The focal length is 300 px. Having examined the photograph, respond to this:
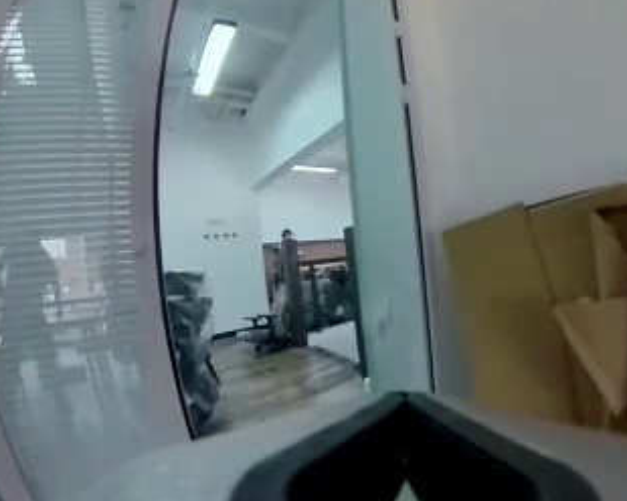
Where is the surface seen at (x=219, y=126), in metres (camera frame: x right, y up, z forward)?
(-1.398, 1.764, 4.258)

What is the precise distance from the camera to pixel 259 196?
4.458 m

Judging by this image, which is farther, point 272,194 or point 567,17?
point 272,194

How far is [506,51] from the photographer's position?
2.906 feet

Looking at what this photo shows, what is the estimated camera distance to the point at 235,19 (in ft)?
8.516

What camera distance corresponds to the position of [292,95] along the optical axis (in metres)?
3.149

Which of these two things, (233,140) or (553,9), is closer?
(553,9)

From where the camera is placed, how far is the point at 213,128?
4.217 m

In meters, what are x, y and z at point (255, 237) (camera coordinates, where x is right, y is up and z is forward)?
(-0.823, 0.185, 4.408)

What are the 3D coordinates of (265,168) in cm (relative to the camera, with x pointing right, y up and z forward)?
(-61.9, 103.0, 384.8)

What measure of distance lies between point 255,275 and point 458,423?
4371mm

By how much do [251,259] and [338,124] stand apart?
251.8cm

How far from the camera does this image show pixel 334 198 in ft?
15.242

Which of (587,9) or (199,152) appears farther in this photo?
(199,152)

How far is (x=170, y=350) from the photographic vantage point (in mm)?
663

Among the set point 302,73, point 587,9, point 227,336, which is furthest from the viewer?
point 227,336

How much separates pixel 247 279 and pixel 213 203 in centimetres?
114.5

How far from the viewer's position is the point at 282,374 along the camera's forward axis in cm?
264.3

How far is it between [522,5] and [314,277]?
350.2 centimetres

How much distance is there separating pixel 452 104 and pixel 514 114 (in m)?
0.315

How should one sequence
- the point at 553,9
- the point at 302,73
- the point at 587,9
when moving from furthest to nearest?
1. the point at 302,73
2. the point at 553,9
3. the point at 587,9

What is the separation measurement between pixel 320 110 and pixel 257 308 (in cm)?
277.6

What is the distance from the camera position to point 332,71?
2446 millimetres
